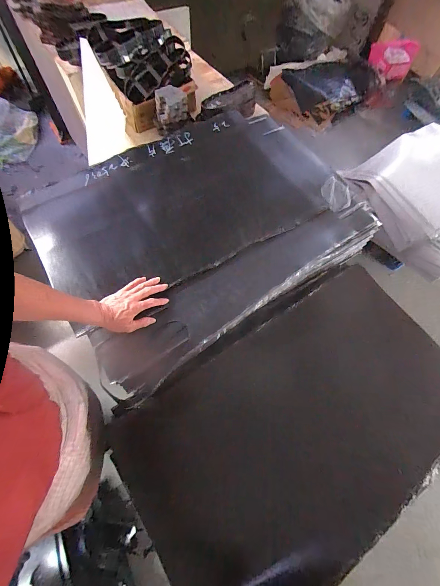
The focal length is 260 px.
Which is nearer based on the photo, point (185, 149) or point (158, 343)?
point (158, 343)

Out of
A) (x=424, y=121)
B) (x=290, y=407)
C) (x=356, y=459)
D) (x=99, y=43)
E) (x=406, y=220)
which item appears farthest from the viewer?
(x=424, y=121)

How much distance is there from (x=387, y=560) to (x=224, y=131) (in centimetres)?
186.0

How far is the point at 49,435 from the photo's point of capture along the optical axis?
1.229 feet

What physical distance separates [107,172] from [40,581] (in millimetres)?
1229

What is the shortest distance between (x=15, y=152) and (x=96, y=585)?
2654mm

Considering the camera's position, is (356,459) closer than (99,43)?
Yes

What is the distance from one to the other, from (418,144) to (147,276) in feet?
6.152

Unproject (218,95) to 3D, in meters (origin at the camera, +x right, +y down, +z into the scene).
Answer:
(-0.007, -0.735, 0.978)

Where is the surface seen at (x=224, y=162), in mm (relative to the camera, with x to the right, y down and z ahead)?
(16, -430, 868)

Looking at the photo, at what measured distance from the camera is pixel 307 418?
2.541 ft

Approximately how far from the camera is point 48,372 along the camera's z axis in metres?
0.504

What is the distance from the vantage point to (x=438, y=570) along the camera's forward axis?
1042 millimetres

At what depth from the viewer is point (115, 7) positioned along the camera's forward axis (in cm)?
156.9

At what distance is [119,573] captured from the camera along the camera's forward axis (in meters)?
0.893

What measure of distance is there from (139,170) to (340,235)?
668 millimetres

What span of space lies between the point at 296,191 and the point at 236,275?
13.90 inches

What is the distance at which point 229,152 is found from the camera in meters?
0.883

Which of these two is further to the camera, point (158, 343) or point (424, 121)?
point (424, 121)

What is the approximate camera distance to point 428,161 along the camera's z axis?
1.545 meters

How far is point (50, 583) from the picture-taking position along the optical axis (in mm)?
766

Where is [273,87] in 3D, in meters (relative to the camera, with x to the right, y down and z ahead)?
(0.459, -1.766, 2.263)

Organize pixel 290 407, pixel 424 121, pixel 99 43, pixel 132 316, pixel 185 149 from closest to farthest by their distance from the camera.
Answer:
pixel 132 316 → pixel 290 407 → pixel 185 149 → pixel 99 43 → pixel 424 121
